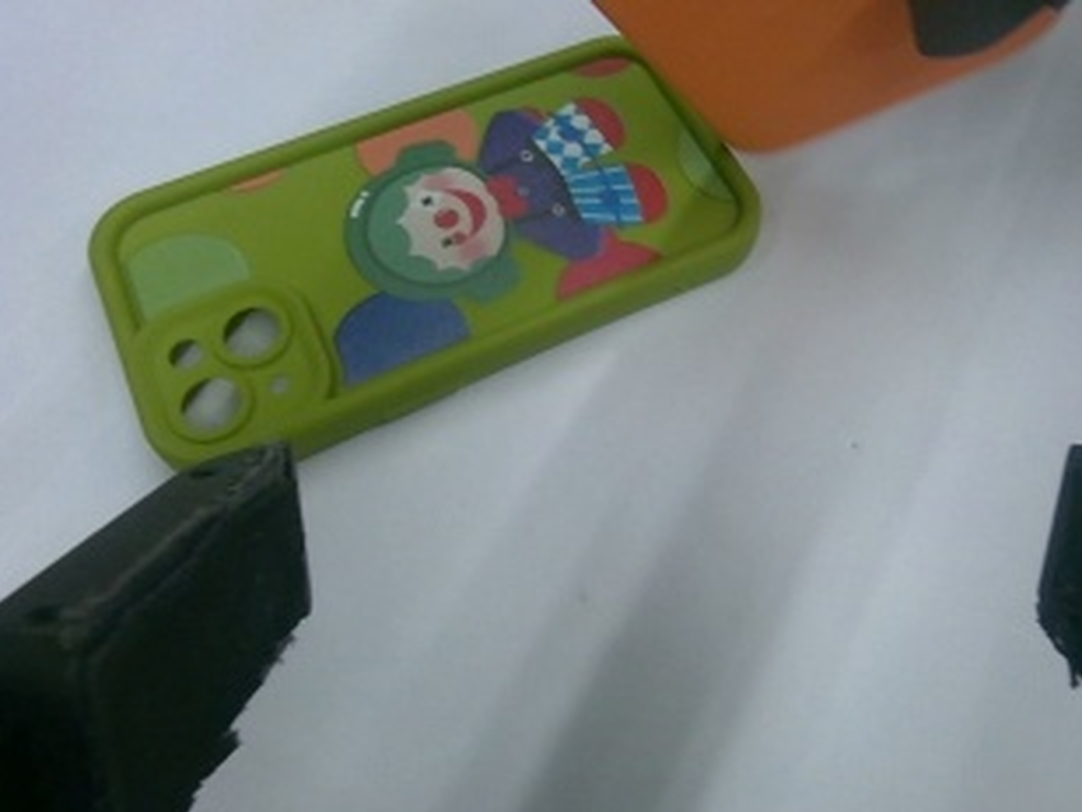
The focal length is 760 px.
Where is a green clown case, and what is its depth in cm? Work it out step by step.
Location: (425, 246)
Opposite edges: (119, 359), (730, 155)
Size in pixels = √((730 - 119)² + (359 - 155)²) = 644 px
Physical size ≈ 14.9 cm
Depth = focal length × physical size / size in pixels = 760 × 14.9 / 644 = 17.6 cm
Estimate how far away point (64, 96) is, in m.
0.201
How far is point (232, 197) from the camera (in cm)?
18.0
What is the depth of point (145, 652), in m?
0.061
